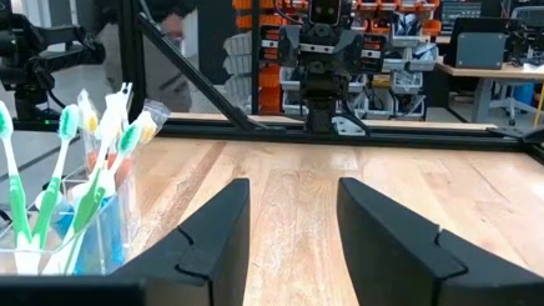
(1) In 3D, how far are the fingertips from the toothbrush at (x=0, y=116)? Answer in a sentence.
Solution: The toothbrush at (x=0, y=116) sits 12.6 inches from the gripper's fingertips.
